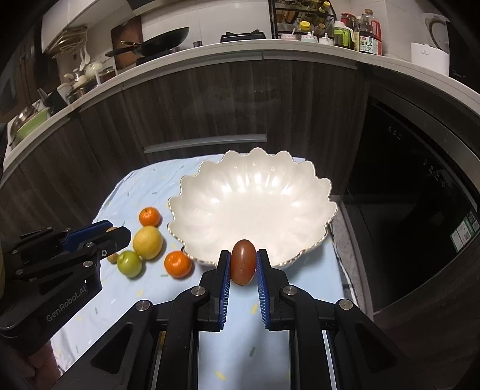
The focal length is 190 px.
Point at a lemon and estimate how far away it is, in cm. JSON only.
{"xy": [147, 240], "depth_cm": 28.5}
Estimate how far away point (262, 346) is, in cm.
19.5
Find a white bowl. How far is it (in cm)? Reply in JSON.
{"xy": [257, 196], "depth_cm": 38.8}
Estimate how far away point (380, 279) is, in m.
0.502
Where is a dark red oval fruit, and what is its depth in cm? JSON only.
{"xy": [242, 260], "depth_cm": 11.4}
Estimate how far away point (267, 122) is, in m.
0.679
